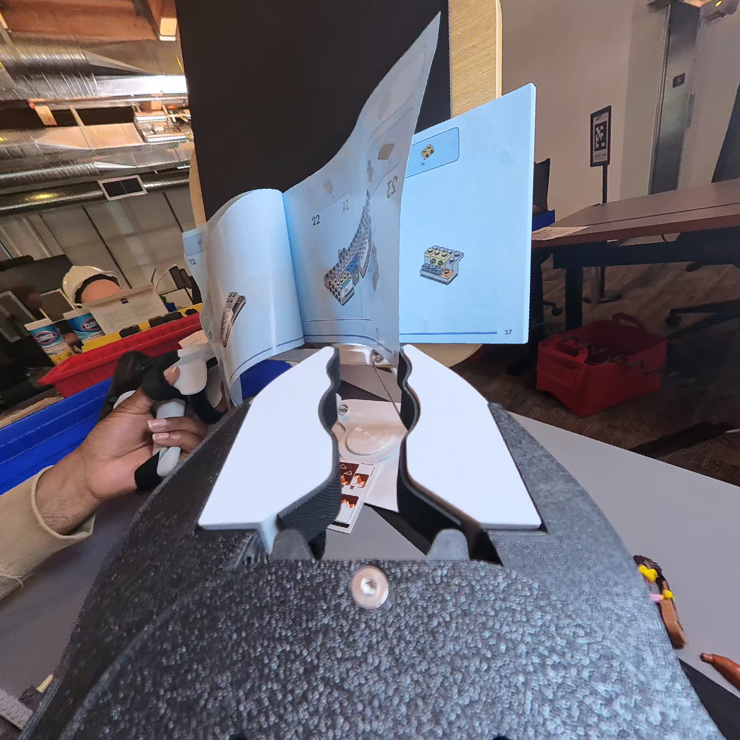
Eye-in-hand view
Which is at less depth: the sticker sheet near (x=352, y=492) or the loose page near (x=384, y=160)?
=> The loose page
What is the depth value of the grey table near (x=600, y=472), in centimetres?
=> 27.2 centimetres
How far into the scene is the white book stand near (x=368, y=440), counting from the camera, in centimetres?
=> 38.0 centimetres
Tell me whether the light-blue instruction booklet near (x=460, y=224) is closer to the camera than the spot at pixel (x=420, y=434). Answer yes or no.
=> No
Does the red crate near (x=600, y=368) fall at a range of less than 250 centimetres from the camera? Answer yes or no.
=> Yes
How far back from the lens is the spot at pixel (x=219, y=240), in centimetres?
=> 25.3 centimetres
